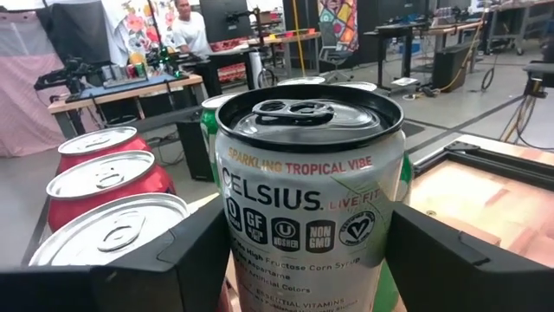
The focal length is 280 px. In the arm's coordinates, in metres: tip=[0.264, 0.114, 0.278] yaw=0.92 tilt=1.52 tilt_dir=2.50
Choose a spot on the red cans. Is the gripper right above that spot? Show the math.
Red cans: at (103, 177)
Spot straight below the gripper: (305, 207)
Offset right in the picture ≈ -0.104 m
Offset up in the picture ≈ 0.039 m
Picture right, in the arm's axes = (cos(yaw), sin(yaw)) = (cos(0.92), sin(0.92)) = (0.606, 0.796)
Picture up, in the arm's axes = (-sin(yaw), cos(yaw)) = (-0.796, 0.606)
Move = offset right · picture right + offset up · picture up = -0.104 · (0.606, 0.796) + 0.039 · (-0.796, 0.606) = (-0.094, -0.059) m
New position = tip + move = (0.264, 0.114) + (-0.094, -0.059) = (0.170, 0.055) m
Length of the move = √((-0.094)² + (-0.059)²) = 0.111 m
Lined up (within 0.02 m)? 0.111 ≥ 0.02, so no
